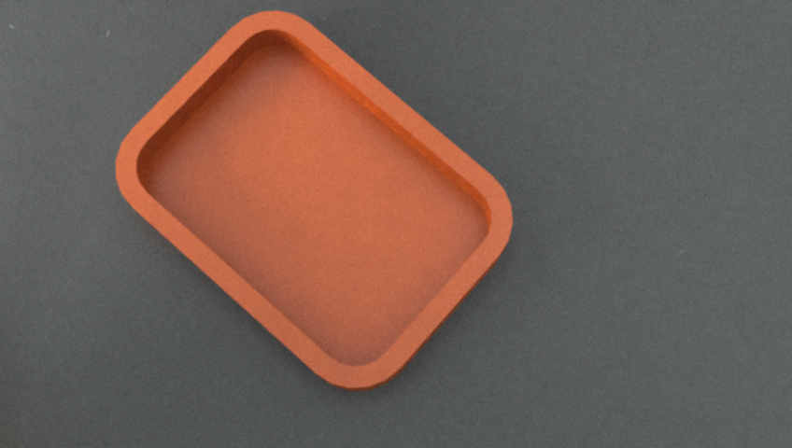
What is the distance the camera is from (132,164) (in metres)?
0.34

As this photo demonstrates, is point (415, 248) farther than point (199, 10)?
No

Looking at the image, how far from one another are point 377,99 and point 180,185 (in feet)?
0.25

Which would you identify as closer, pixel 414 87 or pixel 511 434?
pixel 511 434

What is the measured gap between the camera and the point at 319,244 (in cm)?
35.2

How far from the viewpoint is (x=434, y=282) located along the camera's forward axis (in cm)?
34.9

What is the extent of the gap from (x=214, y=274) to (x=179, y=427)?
2.10 inches

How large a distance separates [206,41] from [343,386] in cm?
13.7

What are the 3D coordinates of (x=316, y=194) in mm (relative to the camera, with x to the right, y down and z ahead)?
(-28, -10, 356)

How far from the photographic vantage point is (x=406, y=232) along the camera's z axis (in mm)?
353

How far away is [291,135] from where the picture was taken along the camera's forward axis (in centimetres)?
36.1

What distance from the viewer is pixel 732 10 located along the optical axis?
374 millimetres

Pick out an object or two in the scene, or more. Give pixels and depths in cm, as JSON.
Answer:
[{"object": "tray", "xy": [315, 199], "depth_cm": 35.6}]

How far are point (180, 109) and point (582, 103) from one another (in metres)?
0.14

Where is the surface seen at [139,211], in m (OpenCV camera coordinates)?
(-0.086, -0.004, 0.341)

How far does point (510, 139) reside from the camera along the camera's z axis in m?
0.36

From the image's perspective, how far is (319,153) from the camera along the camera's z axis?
1.179ft
